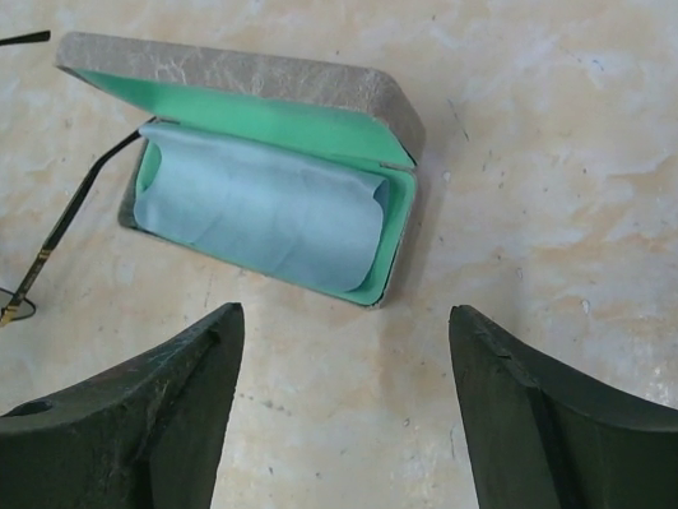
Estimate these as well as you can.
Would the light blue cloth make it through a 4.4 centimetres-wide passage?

No

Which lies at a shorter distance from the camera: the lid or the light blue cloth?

The lid

